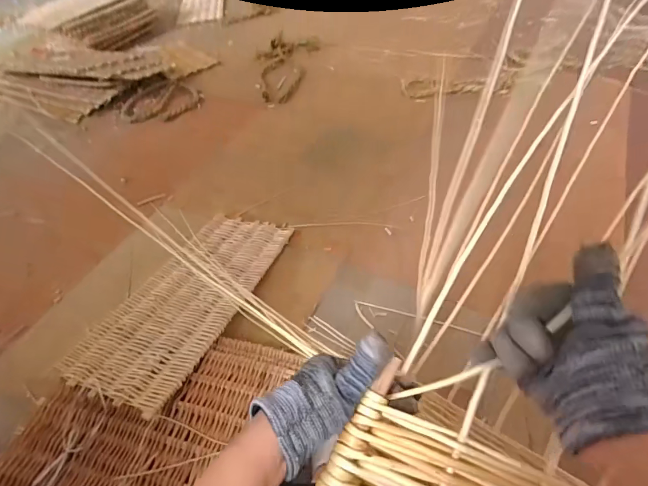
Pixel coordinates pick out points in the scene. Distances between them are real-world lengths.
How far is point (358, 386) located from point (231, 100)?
1.39 m

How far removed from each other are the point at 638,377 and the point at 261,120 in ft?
4.44

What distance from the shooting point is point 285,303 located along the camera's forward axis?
0.90 m

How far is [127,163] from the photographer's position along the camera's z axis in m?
1.31

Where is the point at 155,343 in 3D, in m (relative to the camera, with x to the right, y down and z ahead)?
(-0.326, 0.194, 0.790)

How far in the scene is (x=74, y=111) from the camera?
1.51 metres

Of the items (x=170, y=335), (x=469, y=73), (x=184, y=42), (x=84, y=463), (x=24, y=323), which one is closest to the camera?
(x=84, y=463)

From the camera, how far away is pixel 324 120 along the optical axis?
1398mm

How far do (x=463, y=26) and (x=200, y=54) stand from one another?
1.07 meters

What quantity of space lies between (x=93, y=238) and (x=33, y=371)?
1.530 ft

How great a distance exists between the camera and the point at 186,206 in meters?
1.17

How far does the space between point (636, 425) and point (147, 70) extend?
1.67 metres

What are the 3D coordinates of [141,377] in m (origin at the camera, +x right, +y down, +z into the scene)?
(-0.322, 0.236, 0.720)

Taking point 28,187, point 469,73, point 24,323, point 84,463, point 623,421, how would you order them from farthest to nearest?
1. point 469,73
2. point 28,187
3. point 24,323
4. point 84,463
5. point 623,421

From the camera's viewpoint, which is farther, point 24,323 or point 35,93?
point 35,93

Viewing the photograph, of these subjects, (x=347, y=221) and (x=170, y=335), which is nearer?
(x=170, y=335)

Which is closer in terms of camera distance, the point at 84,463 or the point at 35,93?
the point at 84,463

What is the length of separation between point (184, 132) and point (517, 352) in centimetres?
136.6

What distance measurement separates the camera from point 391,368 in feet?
1.02

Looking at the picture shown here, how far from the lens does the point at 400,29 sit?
163.1 centimetres

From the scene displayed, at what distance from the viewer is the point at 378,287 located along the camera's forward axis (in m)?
0.93

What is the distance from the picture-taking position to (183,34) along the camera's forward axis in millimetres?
1849

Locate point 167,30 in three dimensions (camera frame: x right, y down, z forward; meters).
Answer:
(-0.729, -0.993, 1.905)
